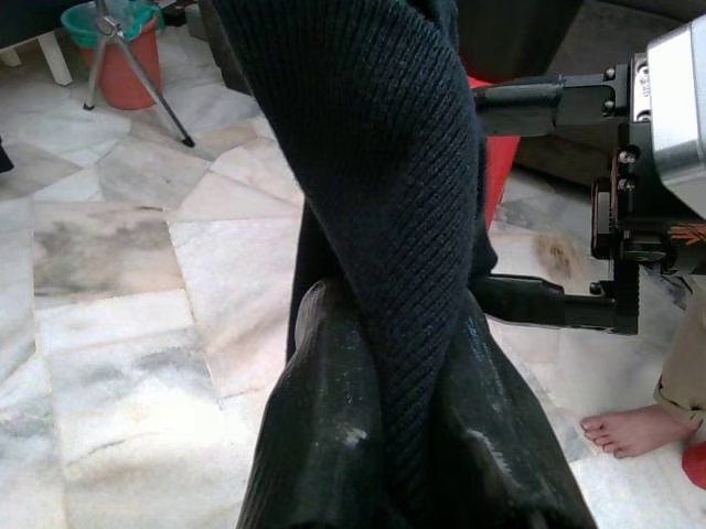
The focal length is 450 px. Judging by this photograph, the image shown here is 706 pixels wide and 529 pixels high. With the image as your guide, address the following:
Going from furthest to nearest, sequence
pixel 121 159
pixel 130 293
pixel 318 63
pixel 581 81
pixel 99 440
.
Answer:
pixel 121 159 > pixel 130 293 > pixel 99 440 > pixel 581 81 > pixel 318 63

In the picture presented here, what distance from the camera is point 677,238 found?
13.6 cm

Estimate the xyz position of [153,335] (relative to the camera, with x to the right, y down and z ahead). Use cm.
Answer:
(-41.6, 14.5, 90.5)

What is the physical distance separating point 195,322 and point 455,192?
0.950m

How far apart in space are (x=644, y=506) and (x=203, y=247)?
1051mm

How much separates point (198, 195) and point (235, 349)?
0.460m

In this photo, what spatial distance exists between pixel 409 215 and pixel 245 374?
2.879 feet

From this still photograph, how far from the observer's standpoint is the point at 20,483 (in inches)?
28.59

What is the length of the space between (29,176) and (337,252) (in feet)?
4.443

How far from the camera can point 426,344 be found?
0.062m

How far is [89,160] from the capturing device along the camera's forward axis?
46.58 inches

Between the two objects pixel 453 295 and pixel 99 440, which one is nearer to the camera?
pixel 453 295

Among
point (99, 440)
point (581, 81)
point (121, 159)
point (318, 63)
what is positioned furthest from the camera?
point (121, 159)

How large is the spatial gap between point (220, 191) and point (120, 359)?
1.636 ft

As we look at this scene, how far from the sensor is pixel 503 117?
0.179 metres

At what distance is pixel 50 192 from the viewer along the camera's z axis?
109.9 cm

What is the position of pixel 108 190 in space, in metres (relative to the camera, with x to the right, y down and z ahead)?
(-0.634, -0.190, 1.127)

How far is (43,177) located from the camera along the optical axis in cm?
112.6

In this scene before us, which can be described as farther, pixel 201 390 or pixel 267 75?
pixel 201 390

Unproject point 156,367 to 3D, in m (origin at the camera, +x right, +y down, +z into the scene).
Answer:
(-0.394, 0.202, 0.867)

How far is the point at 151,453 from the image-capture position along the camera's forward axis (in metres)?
0.774

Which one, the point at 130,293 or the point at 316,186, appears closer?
the point at 316,186

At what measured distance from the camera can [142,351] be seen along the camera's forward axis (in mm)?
884
